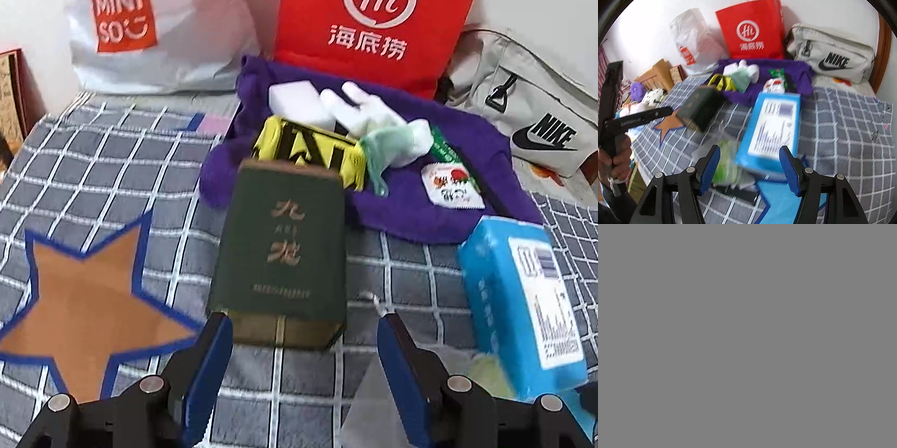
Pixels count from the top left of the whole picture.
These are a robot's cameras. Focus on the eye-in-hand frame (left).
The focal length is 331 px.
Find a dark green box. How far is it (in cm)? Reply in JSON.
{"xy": [281, 256], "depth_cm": 19.0}
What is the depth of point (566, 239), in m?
0.353
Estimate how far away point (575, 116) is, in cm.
36.4
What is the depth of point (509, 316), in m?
0.205
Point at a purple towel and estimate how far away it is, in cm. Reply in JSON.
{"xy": [428, 207], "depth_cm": 27.1}
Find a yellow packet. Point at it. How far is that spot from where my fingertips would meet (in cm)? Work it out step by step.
Where the fingertips would meet: pixel (304, 322), depth ~ 13.1 cm
Yellow packet: pixel (310, 151), depth ~ 29.8 cm
Forward = object depth - fingertip depth = 29.8 - 13.1 = 16.7 cm
Right of the fingertips ~ 0.6 cm
Down from the fingertips ~ -11.3 cm
Straight-line distance = sqrt(forward**2 + right**2 + down**2) = sqrt(16.7**2 + 0.6**2 + (-11.3)**2) = 20.2 cm
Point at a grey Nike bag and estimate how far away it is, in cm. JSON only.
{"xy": [524, 117], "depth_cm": 37.6}
